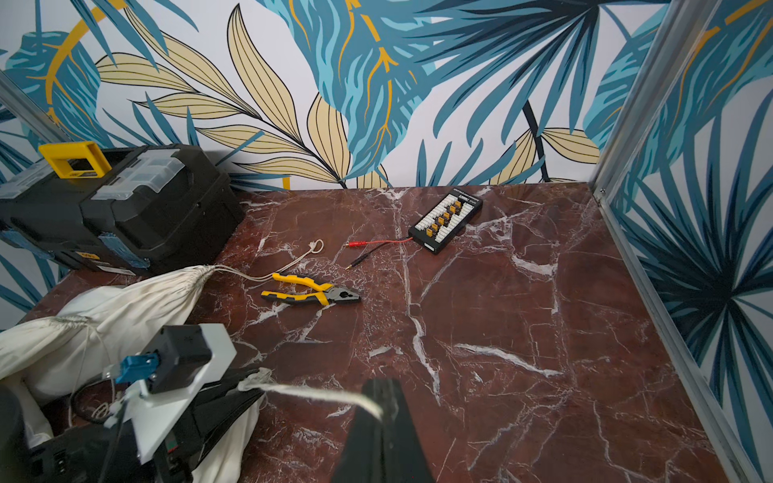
Operator: how wide would u say the black connector board at (x=447, y=218) is
In inches, please.
Robot: 2.6 in
